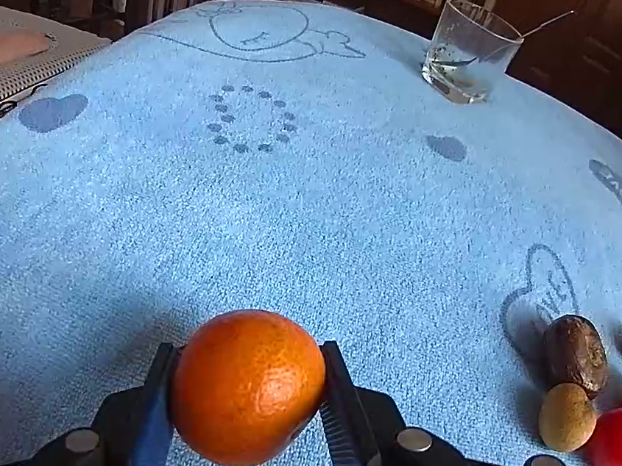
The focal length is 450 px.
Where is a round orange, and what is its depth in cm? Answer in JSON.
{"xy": [250, 375], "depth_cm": 9.3}
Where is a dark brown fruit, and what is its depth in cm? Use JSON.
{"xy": [573, 345], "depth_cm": 15.2}
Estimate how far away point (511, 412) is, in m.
0.15
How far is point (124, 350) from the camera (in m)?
0.14
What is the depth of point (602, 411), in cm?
15.4
